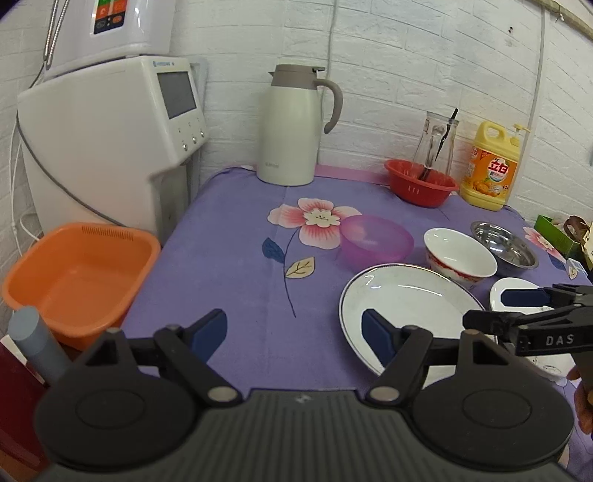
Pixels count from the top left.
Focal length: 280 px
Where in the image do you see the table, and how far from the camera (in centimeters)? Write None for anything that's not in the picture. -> x=230, y=259, 33.6 cm
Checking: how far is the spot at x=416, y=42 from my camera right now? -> Approx. 50.6 cm.
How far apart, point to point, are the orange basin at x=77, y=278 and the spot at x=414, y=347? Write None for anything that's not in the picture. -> Approx. 67.7 cm.
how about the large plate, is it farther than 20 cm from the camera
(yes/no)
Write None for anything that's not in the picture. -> Yes.
